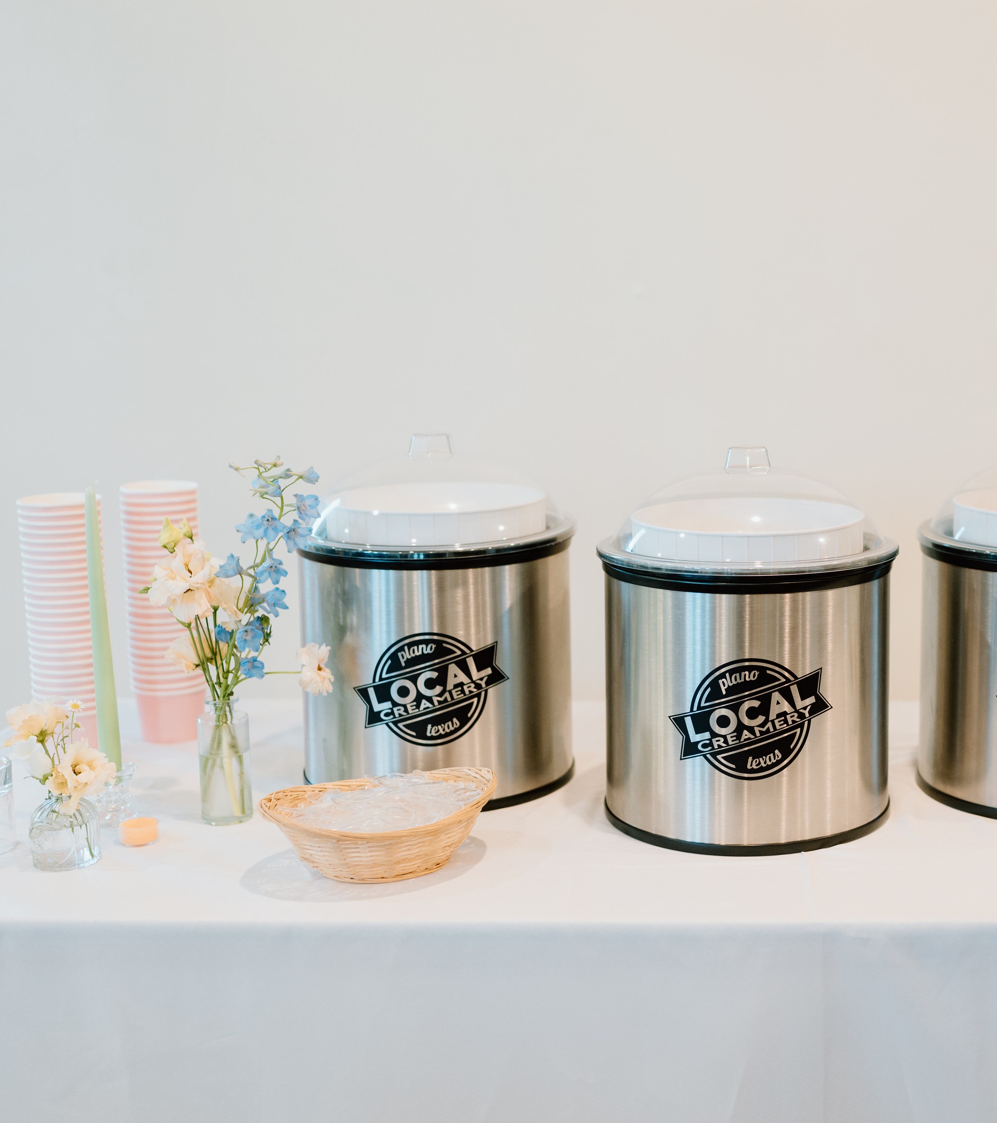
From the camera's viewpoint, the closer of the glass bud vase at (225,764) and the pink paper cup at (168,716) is the glass bud vase.
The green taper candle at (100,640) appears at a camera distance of 6 ft.
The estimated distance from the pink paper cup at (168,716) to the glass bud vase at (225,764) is 1 ft.
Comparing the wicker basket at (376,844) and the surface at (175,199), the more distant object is the surface at (175,199).
